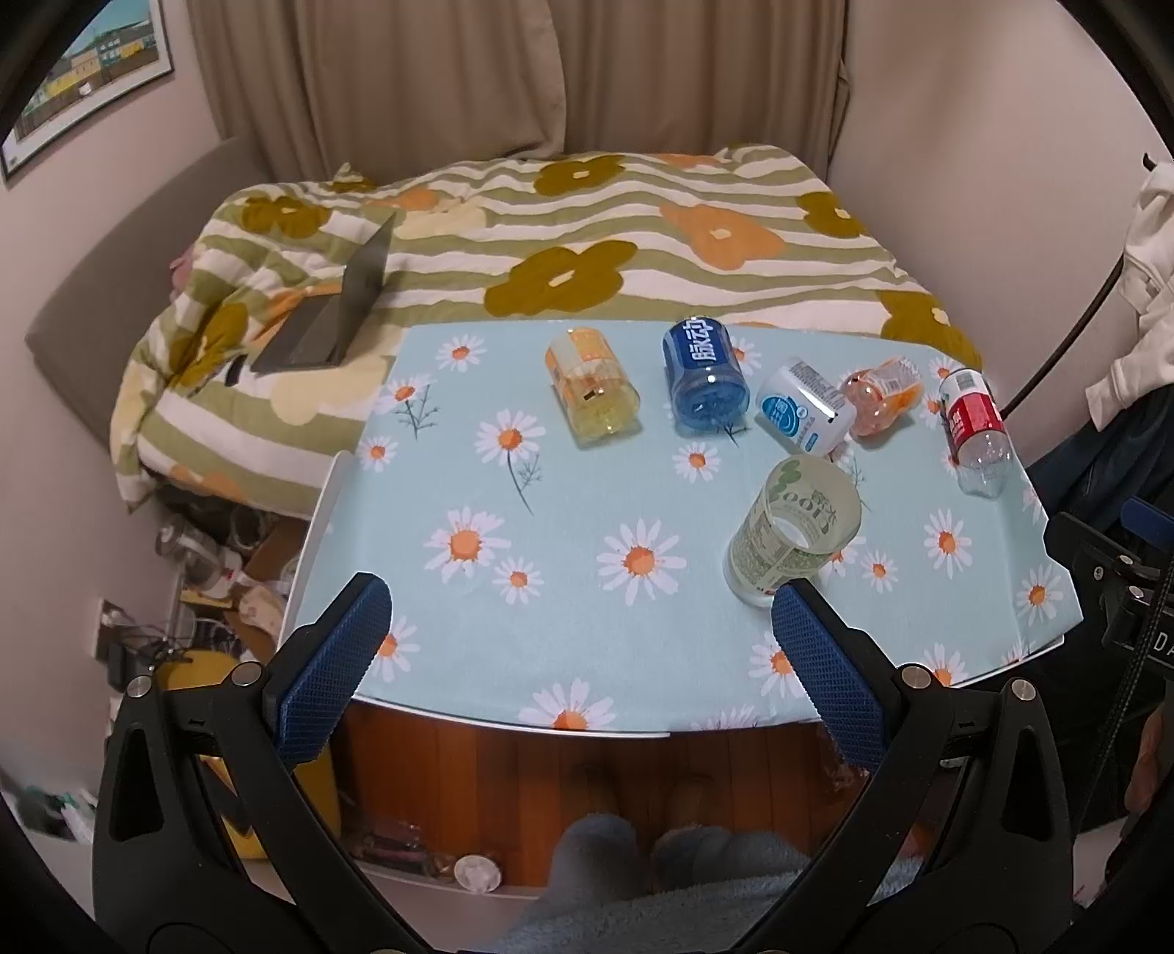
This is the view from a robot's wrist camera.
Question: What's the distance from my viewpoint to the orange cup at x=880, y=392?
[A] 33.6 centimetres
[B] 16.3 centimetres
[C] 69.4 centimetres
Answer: A

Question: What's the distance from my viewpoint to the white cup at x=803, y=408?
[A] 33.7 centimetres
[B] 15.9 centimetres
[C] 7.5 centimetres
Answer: A

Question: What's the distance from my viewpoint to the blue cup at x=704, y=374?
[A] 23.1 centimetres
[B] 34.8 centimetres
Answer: B

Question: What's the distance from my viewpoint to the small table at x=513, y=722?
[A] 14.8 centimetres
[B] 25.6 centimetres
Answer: B

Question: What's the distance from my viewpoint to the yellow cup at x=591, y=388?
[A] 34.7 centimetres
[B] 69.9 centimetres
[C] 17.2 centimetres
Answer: A

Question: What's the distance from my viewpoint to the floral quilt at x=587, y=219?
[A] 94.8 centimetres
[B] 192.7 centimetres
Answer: A

